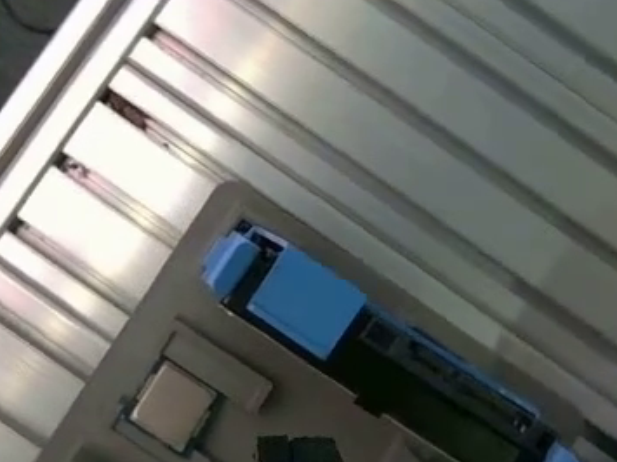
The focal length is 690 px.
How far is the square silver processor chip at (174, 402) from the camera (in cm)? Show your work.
Physical span ≈ 3.2 cm
Edges: (153, 435), (191, 377)
Apparent span = sqrt((191 - 153)^2 + (435 - 377)^2) = 69 px
Distance from the camera = focal length * physical span / apparent span = 690 * 3.2 / 69 = 32.0 cm
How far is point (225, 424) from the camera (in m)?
0.334
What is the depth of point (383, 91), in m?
0.355
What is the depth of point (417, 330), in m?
0.337
